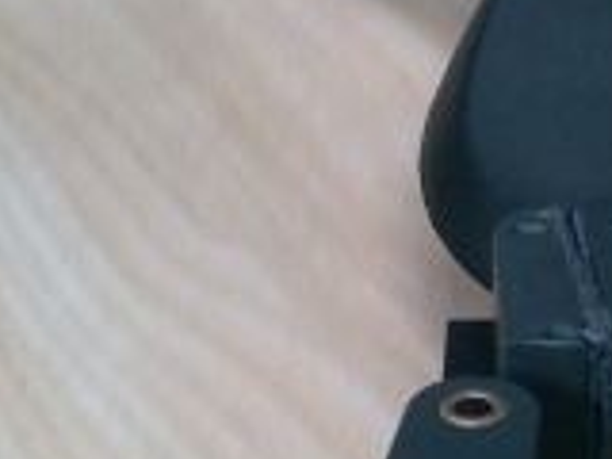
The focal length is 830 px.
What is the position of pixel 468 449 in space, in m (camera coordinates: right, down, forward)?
(0.013, 0.017, 0.065)

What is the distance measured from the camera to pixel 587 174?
0.365ft

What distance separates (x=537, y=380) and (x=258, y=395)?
94mm

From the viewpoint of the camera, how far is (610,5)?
135 mm

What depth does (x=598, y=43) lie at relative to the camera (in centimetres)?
13.0

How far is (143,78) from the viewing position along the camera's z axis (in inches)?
9.22

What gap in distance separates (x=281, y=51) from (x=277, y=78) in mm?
10

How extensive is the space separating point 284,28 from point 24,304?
0.09 metres

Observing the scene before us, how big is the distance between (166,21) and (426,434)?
199mm

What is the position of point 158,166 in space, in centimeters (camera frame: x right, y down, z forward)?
(-3.3, -1.5, 21.1)

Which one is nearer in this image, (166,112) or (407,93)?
(407,93)

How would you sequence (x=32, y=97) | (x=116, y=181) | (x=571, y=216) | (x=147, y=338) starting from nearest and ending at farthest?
(x=571, y=216)
(x=147, y=338)
(x=116, y=181)
(x=32, y=97)

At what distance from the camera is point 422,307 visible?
15.8 cm

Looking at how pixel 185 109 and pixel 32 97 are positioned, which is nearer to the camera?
pixel 185 109

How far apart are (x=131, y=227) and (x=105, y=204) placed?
12 millimetres

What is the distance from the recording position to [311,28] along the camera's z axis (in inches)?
8.69

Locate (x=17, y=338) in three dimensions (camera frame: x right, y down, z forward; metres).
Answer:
(-0.059, 0.023, 0.195)

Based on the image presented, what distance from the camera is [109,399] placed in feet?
0.57

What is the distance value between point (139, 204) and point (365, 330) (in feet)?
0.23

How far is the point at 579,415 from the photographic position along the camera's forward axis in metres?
0.07

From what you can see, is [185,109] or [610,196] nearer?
[610,196]

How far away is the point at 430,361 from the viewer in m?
0.15

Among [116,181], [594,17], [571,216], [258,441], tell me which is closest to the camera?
[571,216]
